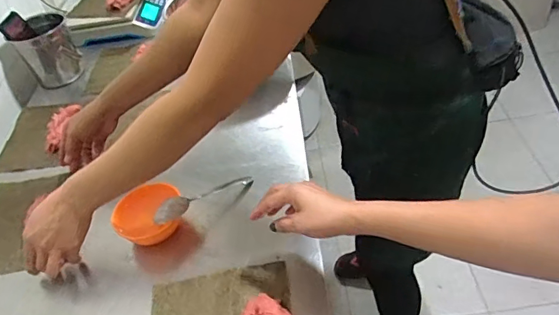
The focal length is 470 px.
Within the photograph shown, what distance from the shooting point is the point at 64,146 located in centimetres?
81.5

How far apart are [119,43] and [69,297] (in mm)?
741

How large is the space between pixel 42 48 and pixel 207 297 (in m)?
0.729

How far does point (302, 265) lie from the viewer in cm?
64.7

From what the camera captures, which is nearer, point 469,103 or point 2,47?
point 469,103

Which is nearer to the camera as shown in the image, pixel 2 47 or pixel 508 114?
pixel 2 47

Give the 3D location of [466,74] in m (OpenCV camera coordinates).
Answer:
(0.279, -0.124, 0.691)

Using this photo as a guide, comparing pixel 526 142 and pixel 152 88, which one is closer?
pixel 152 88

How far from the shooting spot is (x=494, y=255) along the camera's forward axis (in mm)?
426

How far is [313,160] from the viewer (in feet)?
6.086

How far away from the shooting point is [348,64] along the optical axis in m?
0.676

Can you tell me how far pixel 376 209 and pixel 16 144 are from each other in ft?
2.461

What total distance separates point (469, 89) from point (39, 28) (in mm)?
949

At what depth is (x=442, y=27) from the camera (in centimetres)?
63.1

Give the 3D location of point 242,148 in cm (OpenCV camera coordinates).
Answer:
(-6.6, -1.6, 82.0)

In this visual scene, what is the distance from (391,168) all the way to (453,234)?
0.408 metres

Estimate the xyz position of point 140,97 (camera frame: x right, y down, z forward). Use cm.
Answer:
(-25.4, -11.0, 84.7)

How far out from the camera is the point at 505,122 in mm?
1929

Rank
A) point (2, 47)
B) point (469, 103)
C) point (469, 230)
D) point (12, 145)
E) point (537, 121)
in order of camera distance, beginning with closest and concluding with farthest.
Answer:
1. point (469, 230)
2. point (469, 103)
3. point (12, 145)
4. point (2, 47)
5. point (537, 121)

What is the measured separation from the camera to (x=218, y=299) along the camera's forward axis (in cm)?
62.1

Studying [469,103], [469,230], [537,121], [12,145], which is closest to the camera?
[469,230]

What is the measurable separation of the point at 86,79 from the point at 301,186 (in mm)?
768

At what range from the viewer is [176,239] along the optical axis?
0.719m
